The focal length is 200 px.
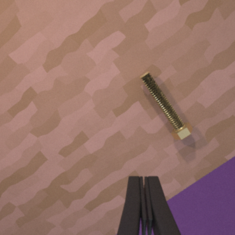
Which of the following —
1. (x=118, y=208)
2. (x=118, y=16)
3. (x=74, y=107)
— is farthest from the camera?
(x=118, y=208)

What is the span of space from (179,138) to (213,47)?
15.9cm

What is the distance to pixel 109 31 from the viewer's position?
33.2cm

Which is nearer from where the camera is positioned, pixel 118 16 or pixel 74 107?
pixel 118 16

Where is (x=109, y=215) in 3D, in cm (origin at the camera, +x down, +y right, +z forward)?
(19.7, -1.5, 41.1)

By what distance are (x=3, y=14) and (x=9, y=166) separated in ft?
0.88

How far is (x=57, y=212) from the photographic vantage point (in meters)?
0.42

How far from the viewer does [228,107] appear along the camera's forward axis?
344 mm

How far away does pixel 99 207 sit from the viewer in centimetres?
40.8

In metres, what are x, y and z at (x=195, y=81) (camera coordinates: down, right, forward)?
(-0.061, 0.133, 0.339)

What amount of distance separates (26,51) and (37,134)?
5.69 inches

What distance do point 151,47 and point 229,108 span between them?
6.77 inches

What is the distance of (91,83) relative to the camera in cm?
35.4

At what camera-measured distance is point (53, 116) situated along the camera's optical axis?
14.65 inches

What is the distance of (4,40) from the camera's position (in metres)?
0.35

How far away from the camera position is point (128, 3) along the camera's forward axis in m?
0.32

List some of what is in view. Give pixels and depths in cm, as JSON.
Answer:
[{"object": "bolt", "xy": [167, 108], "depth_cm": 33.0}]
